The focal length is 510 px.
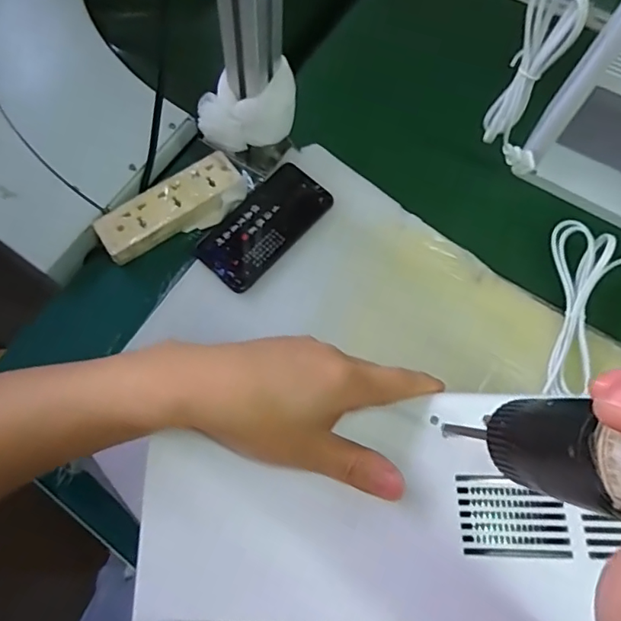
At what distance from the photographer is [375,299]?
1.912ft

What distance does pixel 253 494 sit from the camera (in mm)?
322

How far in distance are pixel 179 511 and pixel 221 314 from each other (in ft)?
0.869

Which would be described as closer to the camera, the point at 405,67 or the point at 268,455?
the point at 268,455

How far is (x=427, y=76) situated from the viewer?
748mm

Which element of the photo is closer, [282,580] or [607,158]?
[282,580]

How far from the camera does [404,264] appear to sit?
582mm

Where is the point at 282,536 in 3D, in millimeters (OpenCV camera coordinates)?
(-19, 131, 321)

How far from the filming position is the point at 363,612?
0.311 m

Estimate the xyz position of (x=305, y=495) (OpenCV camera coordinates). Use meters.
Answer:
(-0.006, 0.110, 0.328)

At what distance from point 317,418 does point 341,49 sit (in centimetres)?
62.3

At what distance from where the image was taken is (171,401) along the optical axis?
0.272 metres

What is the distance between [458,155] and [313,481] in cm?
60.3

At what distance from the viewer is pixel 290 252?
563 millimetres

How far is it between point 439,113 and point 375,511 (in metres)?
0.625

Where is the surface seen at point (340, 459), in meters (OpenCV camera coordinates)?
(0.014, 0.079, 0.294)

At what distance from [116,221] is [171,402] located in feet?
1.102

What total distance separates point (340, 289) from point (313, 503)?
289 mm

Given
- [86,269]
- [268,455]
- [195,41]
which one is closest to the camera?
[268,455]

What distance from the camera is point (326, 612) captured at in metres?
0.311

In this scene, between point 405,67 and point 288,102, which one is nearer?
point 288,102

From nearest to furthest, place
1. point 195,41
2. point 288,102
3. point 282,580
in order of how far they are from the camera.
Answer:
1. point 282,580
2. point 288,102
3. point 195,41

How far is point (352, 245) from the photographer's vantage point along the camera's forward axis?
0.579 meters
